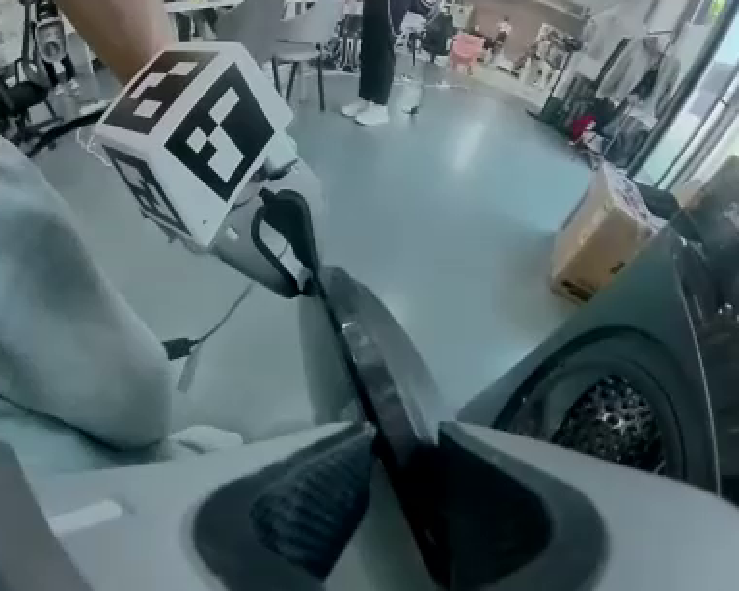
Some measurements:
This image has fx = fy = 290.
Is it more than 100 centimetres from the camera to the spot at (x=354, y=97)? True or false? True.
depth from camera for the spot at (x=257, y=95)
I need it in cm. 14.3 centimetres.
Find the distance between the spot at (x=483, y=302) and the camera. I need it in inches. 43.4 inches.
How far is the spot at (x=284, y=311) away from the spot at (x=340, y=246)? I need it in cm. 37.0 centimetres.
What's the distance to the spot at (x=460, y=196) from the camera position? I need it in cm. 154.8 centimetres.
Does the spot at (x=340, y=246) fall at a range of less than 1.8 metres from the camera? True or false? True.
